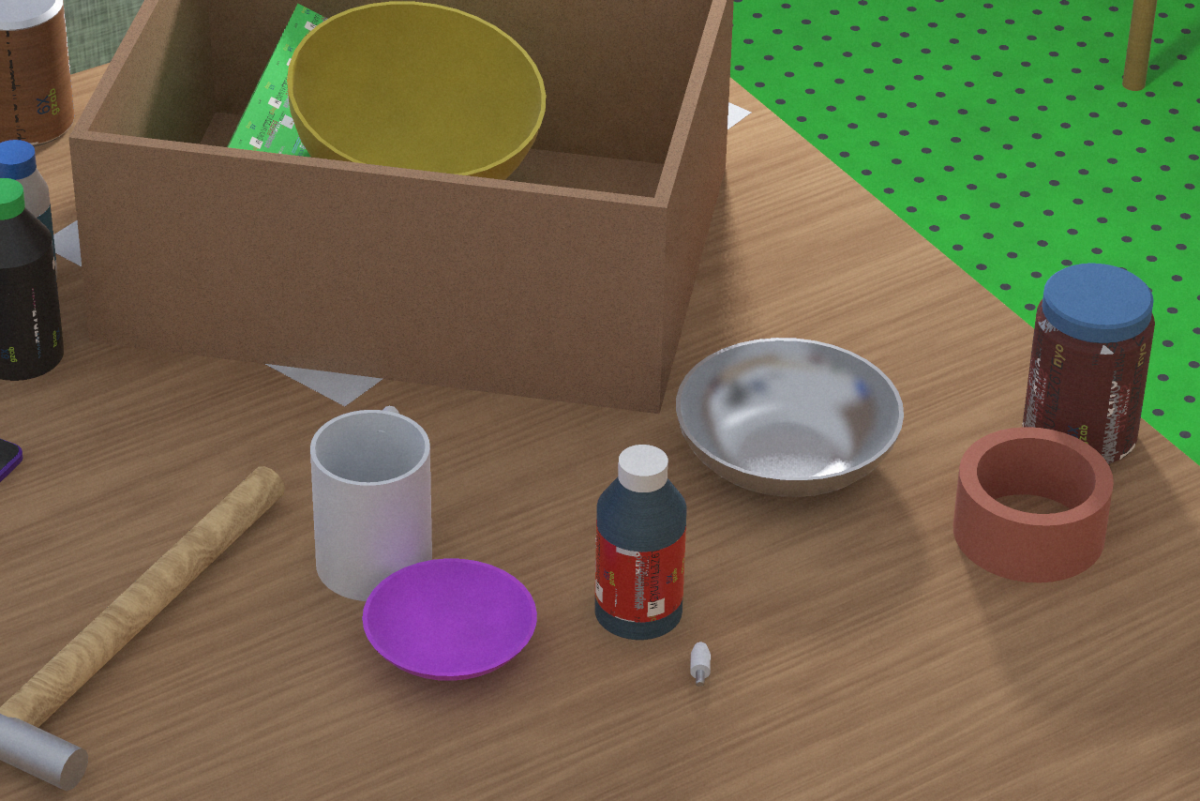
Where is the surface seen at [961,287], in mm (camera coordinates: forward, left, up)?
(2340, -257, 80)

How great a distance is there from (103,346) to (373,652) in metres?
0.367

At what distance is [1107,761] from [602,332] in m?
0.456

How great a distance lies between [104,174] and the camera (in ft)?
7.157

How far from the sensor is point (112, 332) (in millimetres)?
2265

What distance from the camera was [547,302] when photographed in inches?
85.84

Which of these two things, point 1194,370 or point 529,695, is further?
point 1194,370

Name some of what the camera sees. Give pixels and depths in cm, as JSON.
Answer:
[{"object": "mug", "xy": [369, 499], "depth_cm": 201.7}, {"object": "plug", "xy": [700, 663], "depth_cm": 201.2}]

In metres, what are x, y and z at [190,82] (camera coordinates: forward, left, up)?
(2.414, 0.301, 0.234)

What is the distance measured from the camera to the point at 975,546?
2.100 meters

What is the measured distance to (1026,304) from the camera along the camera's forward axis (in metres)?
3.698

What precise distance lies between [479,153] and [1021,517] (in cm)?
47.9

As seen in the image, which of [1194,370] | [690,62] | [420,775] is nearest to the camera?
[420,775]

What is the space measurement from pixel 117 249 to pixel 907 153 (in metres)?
1.856

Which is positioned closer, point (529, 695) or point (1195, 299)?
point (529, 695)

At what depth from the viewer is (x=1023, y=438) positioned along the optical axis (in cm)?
213.2

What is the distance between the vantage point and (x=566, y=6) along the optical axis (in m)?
2.380

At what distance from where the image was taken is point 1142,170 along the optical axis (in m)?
3.910
